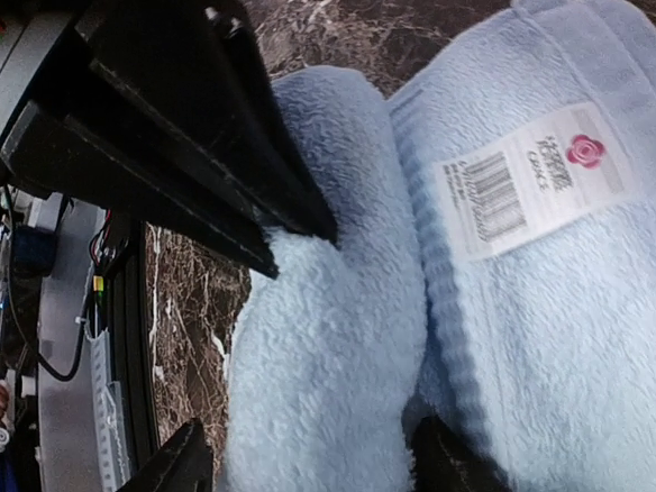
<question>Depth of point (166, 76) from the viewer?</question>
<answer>Approximately 6 centimeters.</answer>
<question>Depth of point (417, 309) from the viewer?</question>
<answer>Approximately 8 centimeters.</answer>
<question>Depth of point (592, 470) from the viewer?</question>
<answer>Approximately 6 centimeters.</answer>
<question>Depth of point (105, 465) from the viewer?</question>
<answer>Approximately 25 centimeters.</answer>
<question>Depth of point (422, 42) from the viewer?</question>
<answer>Approximately 14 centimeters.</answer>
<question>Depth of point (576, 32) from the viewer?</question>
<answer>Approximately 8 centimeters.</answer>
